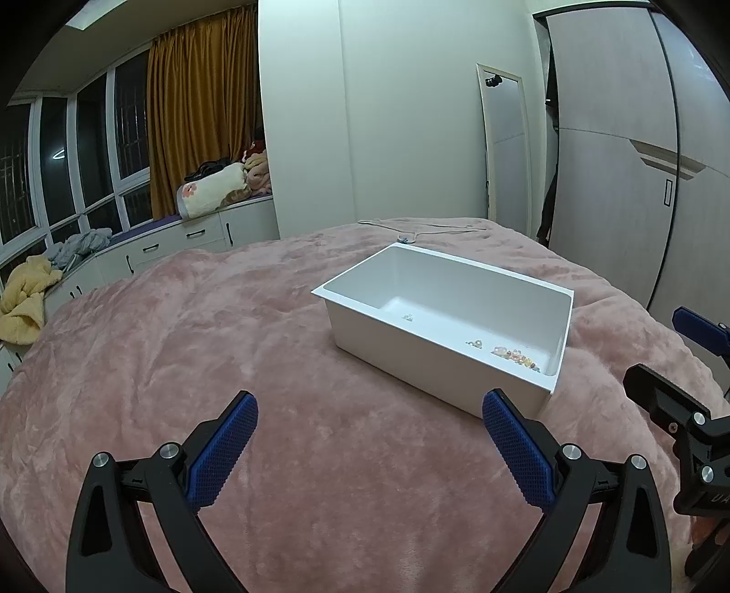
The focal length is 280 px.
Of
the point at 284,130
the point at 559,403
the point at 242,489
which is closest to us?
the point at 242,489

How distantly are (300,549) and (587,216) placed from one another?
1965mm

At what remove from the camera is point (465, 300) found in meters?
0.401

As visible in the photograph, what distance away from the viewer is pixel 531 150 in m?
1.395

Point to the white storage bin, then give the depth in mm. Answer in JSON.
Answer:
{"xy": [413, 361], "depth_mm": 297}

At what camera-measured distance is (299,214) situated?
1258mm

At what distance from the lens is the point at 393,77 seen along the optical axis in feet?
3.394

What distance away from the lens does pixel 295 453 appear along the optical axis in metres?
0.251

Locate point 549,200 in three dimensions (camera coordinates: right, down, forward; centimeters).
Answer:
(127.4, -79.9, 154.7)

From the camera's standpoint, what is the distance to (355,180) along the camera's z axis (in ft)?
4.173

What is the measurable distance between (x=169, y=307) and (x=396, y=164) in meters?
1.241

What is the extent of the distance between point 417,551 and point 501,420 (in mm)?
177

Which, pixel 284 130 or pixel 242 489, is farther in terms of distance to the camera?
pixel 284 130

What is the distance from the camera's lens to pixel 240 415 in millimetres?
94

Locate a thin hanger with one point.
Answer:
(424, 229)

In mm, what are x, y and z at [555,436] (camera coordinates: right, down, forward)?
(200, 130, 230)

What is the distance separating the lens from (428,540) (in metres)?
0.177

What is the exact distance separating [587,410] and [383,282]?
356mm
